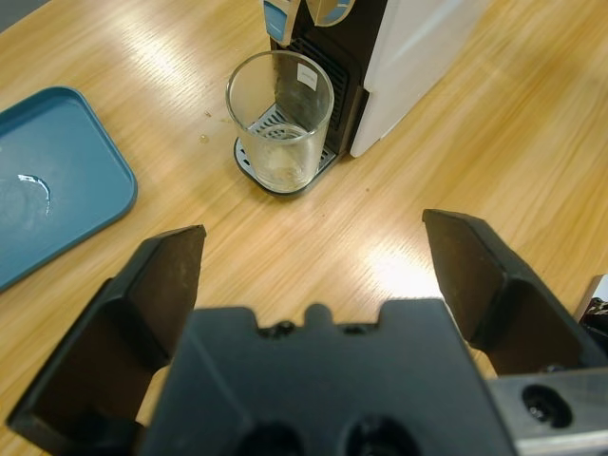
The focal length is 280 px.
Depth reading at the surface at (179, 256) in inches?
~4 inches

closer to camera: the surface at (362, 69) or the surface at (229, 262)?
The surface at (362, 69)

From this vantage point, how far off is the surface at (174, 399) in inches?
~2 inches

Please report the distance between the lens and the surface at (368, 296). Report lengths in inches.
~11 inches

